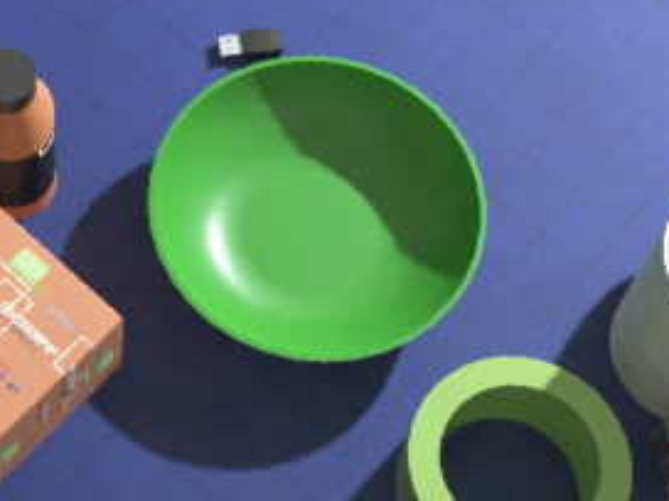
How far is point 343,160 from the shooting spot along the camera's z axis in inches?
44.27

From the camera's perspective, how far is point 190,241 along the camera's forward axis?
3.557ft

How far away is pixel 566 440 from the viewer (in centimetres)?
106.4

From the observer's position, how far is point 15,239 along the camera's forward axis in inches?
40.26

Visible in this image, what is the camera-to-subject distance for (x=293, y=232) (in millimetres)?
1105
